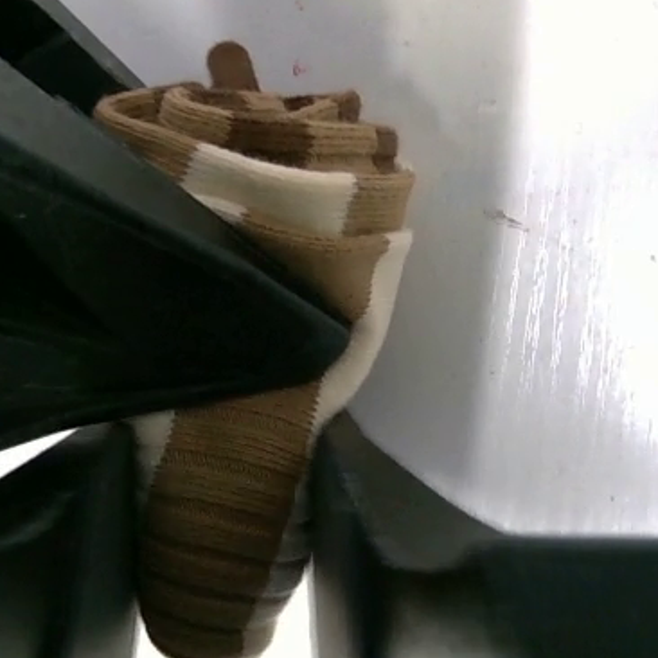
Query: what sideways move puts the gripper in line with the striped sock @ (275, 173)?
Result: right: 0.8 centimetres
